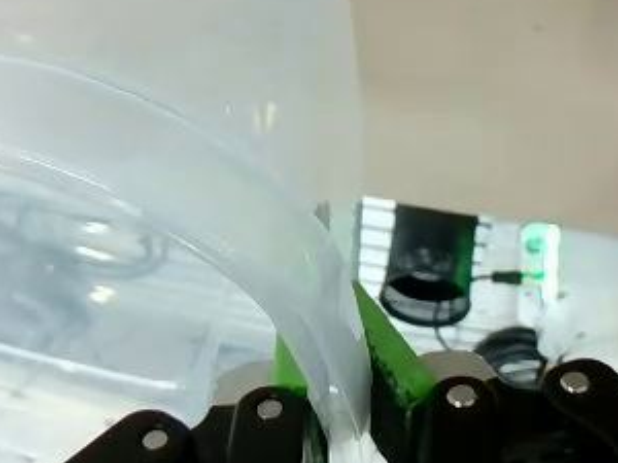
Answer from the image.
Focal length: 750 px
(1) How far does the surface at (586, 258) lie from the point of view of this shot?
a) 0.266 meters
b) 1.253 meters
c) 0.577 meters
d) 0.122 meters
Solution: c
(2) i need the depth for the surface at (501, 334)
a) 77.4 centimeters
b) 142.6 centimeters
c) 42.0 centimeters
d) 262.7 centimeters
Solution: a
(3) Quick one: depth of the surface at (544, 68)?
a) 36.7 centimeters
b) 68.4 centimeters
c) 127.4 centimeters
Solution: a
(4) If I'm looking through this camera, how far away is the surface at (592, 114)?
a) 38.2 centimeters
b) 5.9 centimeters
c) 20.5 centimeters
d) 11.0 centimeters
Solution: a
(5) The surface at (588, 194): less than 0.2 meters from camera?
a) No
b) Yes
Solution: a
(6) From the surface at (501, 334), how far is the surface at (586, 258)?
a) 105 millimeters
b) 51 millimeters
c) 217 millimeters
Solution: c
